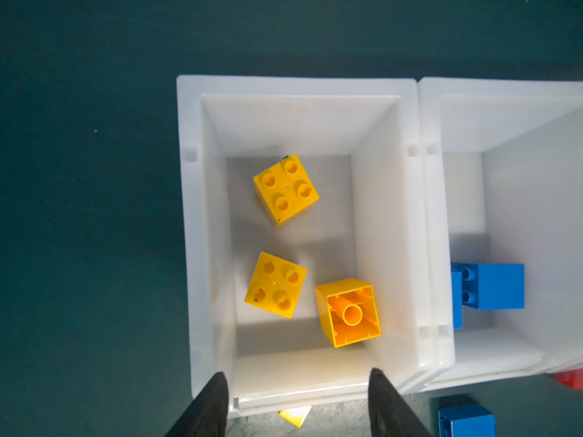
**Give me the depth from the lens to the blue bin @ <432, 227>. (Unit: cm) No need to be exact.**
13 cm.

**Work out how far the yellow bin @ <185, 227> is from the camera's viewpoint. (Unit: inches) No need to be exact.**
5 in.

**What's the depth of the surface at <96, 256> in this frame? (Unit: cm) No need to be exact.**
18 cm.

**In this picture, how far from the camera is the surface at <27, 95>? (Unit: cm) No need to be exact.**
19 cm.

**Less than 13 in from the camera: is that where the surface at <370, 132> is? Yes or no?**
Yes.

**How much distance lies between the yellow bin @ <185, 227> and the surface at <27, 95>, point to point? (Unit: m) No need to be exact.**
0.18 m.

